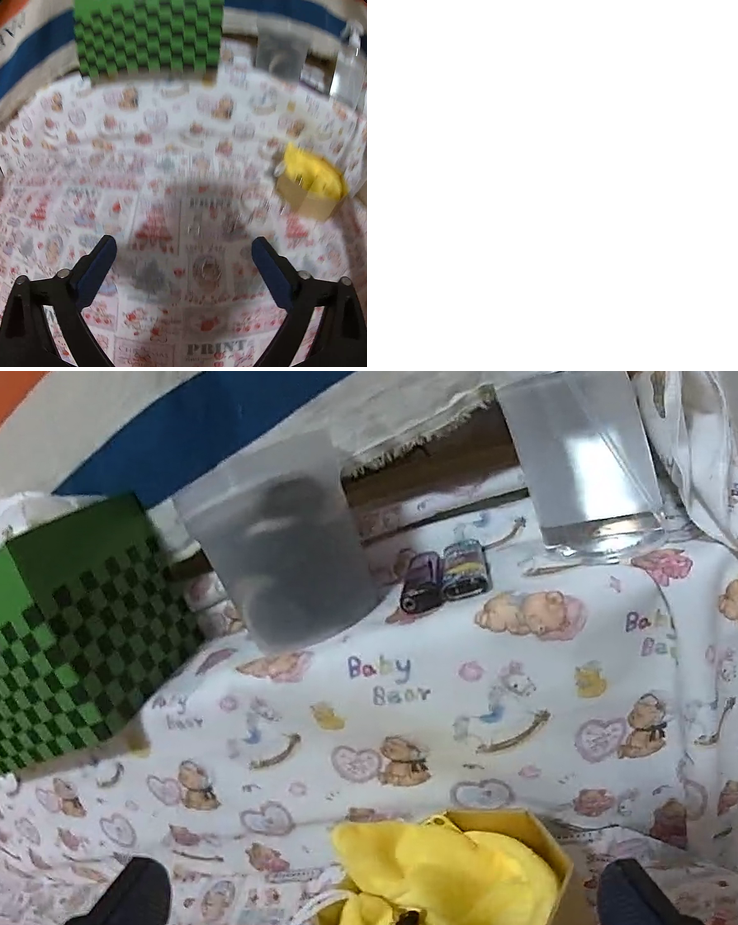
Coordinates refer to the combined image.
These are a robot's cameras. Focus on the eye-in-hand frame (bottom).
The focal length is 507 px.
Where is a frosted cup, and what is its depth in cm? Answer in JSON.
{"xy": [280, 546], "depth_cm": 24.0}
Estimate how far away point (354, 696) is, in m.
0.247
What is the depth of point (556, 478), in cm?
22.5
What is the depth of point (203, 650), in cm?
33.5
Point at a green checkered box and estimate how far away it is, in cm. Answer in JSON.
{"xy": [59, 644], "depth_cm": 23.5}
